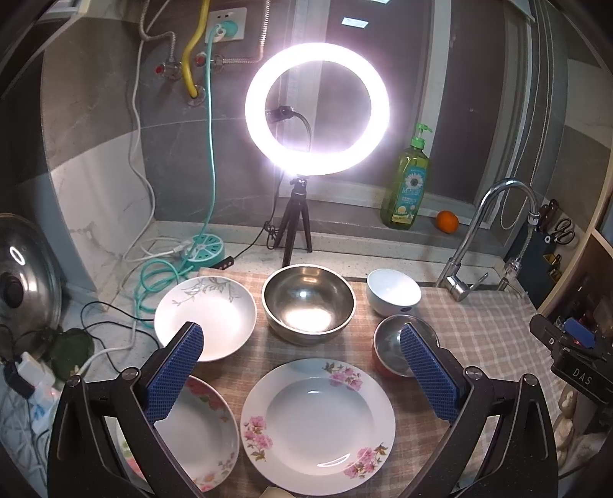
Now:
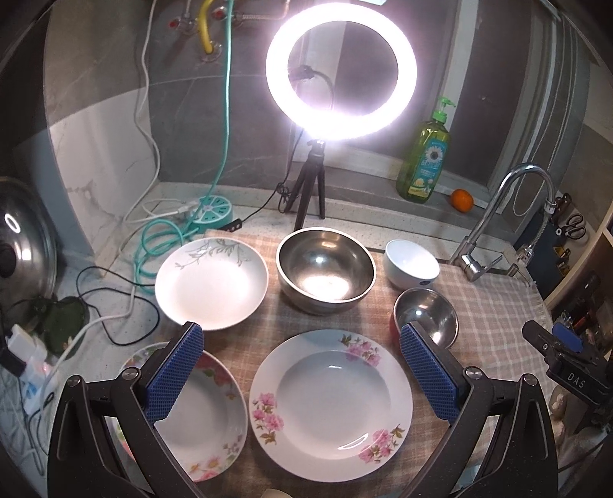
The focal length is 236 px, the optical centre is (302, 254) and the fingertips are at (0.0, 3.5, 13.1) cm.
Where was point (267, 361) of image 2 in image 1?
[256, 388]
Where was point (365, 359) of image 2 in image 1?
[348, 384]
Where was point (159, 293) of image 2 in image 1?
[158, 328]
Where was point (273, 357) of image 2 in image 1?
[261, 384]
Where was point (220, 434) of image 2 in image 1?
[216, 452]
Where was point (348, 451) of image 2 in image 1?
[333, 467]
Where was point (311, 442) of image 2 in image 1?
[299, 459]
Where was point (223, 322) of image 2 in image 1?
[217, 354]
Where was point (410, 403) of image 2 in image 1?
[393, 423]
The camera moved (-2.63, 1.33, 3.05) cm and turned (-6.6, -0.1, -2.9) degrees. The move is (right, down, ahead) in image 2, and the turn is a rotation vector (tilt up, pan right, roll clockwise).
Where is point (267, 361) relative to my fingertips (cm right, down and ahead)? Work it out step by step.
Same point in image 1: (256, 388)
Lens distortion: too large to triangulate
Depth ≈ 26.3 cm
Right of the camera ≈ -4.2 cm
Down from the camera ≈ 12.9 cm
From the fingertips = (right, down, depth) − fingertips = (-4.2, 12.9, 26.3) − (0.0, 3.5, 13.1) = (-4.2, 9.4, 13.2) cm
If I closed now, would that point be between the fingertips? no
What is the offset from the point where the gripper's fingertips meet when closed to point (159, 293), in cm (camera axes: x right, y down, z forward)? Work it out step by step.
Same point in image 1: (158, 328)
Lens distortion: too large to triangulate
Depth ≈ 29.8 cm
Right of the camera ≈ -21.0 cm
Down from the camera ≈ 5.7 cm
From the fingertips = (right, down, depth) − fingertips = (-21.0, 5.7, 29.8) − (0.0, 3.5, 13.1) = (-21.0, 2.2, 16.7) cm
If I closed now, would that point be between the fingertips? no
